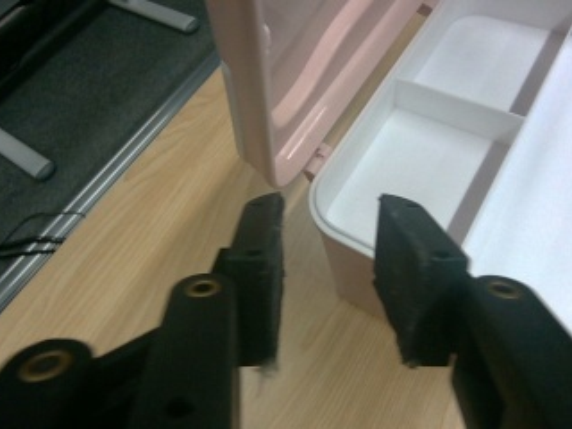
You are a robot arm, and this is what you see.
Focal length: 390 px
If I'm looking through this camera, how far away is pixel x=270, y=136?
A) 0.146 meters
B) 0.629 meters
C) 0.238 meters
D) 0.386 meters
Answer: A
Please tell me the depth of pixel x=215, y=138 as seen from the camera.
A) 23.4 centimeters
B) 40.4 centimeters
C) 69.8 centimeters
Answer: B
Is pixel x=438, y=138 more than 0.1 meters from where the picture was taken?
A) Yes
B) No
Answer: A
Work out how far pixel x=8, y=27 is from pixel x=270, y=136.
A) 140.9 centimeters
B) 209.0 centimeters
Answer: B
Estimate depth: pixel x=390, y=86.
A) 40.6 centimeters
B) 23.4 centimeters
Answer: B
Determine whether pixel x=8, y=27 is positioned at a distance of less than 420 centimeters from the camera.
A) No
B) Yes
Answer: B
